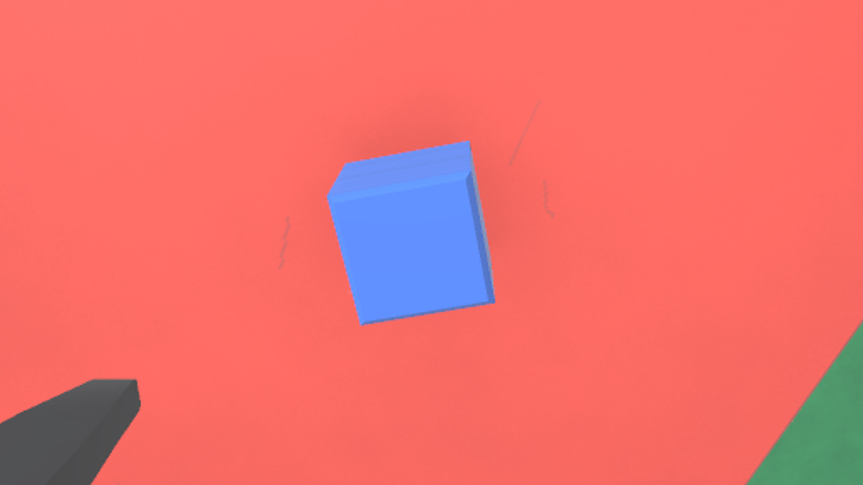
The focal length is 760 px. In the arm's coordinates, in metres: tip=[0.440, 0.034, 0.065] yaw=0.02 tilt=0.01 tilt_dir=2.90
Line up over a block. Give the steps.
Block: at (412, 233)
Going straight down, the gripper lands at: (498, 225)
Offset right in the picture ≈ -0.017 m
Offset up in the picture ≈ 0.008 m
Picture right, in the arm's axes = (cos(yaw), sin(yaw)) = (cos(0.02), sin(0.02)) = (1.000, 0.020)
Picture up, in the arm's axes = (-sin(yaw), cos(yaw)) = (-0.020, 1.000)
Move = offset right × picture right + offset up × picture up = -0.017 × (1.000, 0.020) + 0.008 × (-0.020, 1.000) = (-0.017, 0.008) m
New position = tip + move = (0.440, 0.034) + (-0.017, 0.008) = (0.423, 0.042) m
Length of the move = √((-0.017)² + 0.008²) = 0.019 m
Lined up before the move (within 0.02 m)? 0.019 < 0.02, so yes
